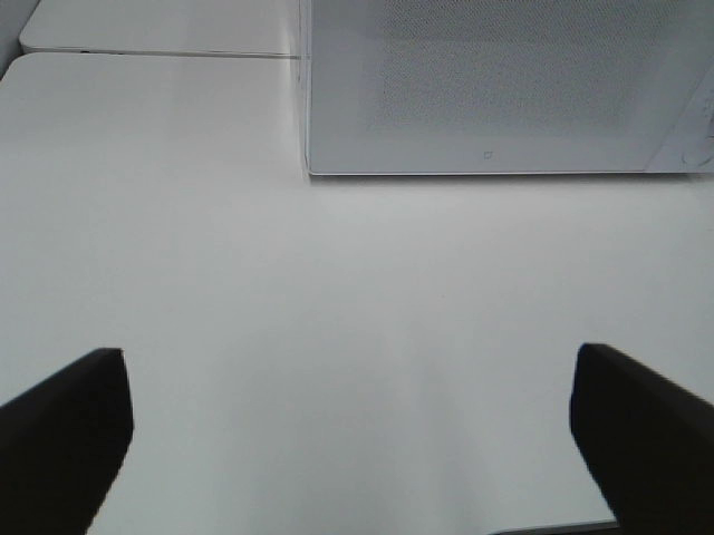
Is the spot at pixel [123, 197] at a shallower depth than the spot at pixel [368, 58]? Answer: nope
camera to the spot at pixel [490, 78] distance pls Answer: roughly 45.6 cm
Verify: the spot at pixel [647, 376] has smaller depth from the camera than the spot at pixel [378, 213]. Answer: yep
